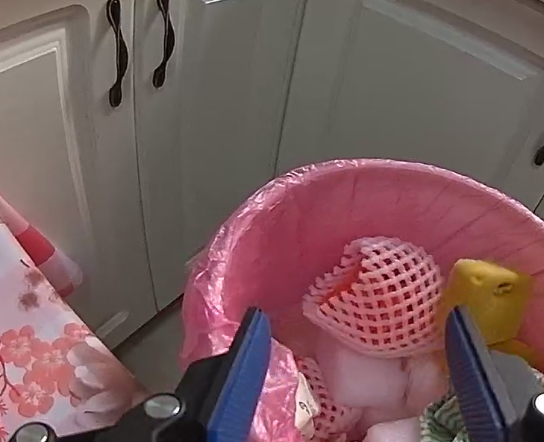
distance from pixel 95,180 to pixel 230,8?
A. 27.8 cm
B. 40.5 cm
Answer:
A
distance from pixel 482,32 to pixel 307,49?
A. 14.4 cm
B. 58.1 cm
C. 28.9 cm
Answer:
C
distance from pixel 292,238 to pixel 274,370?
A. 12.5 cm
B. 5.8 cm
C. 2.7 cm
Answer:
A
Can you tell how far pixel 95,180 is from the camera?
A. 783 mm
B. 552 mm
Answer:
B
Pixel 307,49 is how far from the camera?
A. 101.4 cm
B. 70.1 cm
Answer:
B
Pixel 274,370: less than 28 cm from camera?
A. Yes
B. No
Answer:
A
